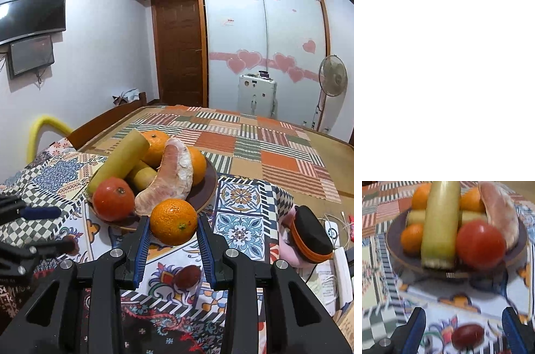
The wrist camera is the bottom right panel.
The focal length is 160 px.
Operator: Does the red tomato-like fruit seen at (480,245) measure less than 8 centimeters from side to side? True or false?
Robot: true
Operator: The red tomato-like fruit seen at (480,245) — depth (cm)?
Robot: ~13.9 centimeters
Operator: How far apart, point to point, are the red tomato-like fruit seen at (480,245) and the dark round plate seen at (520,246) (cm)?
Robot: ~8.0 centimeters
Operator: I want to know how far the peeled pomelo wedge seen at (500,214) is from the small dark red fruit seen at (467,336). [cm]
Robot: ~14.6 centimeters
